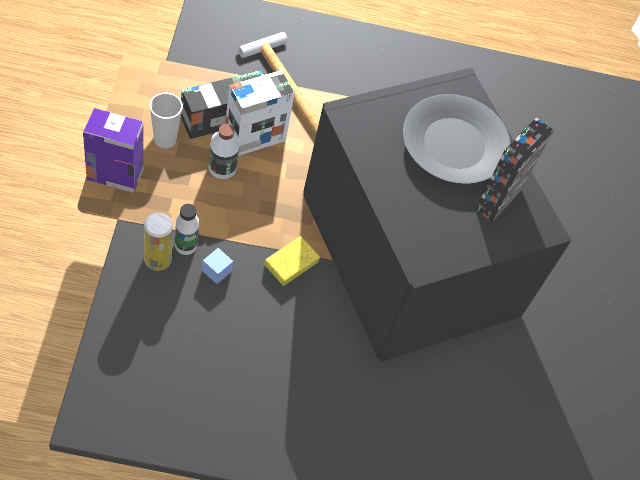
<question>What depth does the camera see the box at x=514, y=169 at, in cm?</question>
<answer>177 centimetres</answer>
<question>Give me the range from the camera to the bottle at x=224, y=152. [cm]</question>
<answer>214 centimetres</answer>
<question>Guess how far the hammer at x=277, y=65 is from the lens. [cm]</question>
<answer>236 centimetres</answer>
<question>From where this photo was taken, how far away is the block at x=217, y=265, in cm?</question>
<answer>207 centimetres</answer>
